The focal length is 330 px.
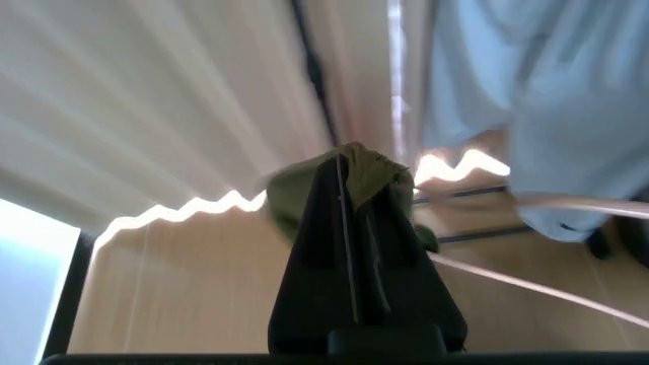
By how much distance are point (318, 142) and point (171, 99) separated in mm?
427

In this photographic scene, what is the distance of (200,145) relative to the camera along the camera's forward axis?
1.014 metres

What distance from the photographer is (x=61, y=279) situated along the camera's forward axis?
4.256ft

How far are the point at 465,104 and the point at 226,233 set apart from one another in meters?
1.049

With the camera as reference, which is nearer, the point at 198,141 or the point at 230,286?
the point at 198,141

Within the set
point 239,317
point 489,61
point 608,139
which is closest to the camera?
point 608,139

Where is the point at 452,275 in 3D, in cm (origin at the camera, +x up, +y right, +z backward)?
(-32.2, 44.1, -110.4)

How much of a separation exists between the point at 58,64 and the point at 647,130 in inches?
42.10

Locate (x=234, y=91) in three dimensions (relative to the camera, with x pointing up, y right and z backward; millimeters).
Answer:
(215, -212, -801)

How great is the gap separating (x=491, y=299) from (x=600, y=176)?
637 millimetres

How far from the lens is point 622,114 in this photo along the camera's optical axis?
0.446 m

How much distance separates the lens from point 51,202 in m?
1.175

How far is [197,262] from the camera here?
1371 mm

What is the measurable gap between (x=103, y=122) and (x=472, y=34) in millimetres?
931

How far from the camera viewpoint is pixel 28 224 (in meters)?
1.218

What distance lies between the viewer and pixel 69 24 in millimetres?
630

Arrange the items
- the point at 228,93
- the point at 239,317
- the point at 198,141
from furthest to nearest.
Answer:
the point at 239,317 > the point at 198,141 > the point at 228,93

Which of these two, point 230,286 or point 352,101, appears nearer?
point 352,101

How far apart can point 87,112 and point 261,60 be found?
0.488 metres

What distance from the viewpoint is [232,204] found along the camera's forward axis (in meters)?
1.405

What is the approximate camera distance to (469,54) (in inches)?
25.73

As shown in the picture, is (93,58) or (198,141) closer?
(93,58)

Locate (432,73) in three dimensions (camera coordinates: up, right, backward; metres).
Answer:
(0.257, 0.267, -0.794)
